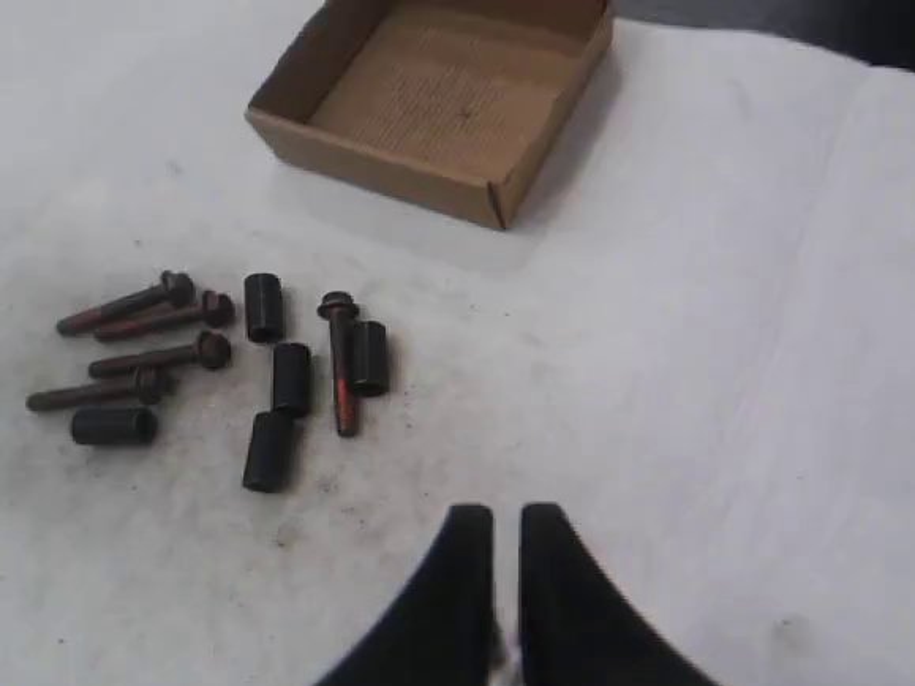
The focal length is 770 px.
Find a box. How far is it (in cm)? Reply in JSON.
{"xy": [378, 165], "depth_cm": 40.1}
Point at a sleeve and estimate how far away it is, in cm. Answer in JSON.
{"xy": [372, 356], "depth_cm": 36.5}
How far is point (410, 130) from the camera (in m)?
0.45
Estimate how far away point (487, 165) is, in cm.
42.6
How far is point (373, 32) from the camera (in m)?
0.50
